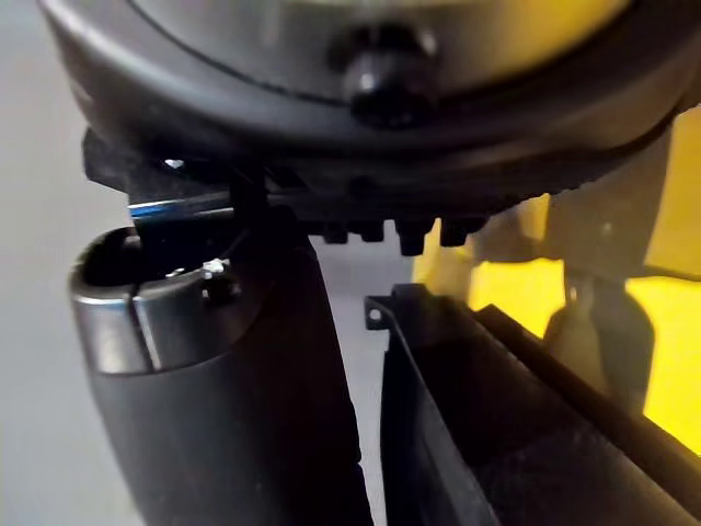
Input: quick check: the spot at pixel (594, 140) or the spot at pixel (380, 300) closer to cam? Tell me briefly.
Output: It's the spot at pixel (594, 140).
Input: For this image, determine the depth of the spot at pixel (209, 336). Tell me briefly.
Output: Maybe 2.1 inches.
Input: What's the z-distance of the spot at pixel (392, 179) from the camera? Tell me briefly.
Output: Around 2.5 inches.
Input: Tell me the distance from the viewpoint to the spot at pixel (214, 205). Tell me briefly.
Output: Roughly 2.5 inches from the viewpoint.
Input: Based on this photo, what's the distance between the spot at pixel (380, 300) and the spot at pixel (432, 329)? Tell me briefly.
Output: About 1.3 inches, straight-line.
